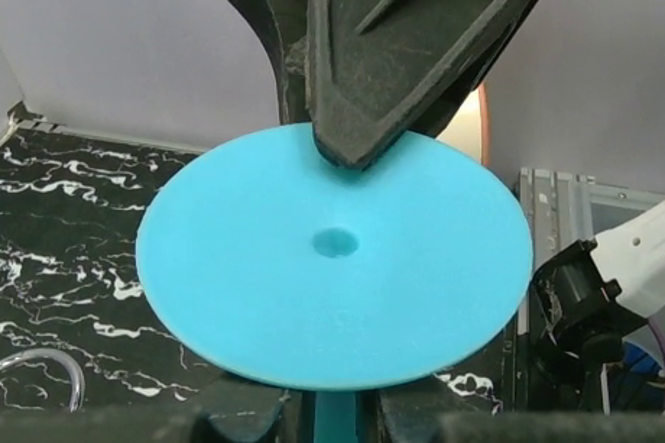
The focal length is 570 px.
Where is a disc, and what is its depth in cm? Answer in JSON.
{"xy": [304, 274], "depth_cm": 10.8}
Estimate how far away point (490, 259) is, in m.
0.109
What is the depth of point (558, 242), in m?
0.677
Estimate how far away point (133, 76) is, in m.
0.777
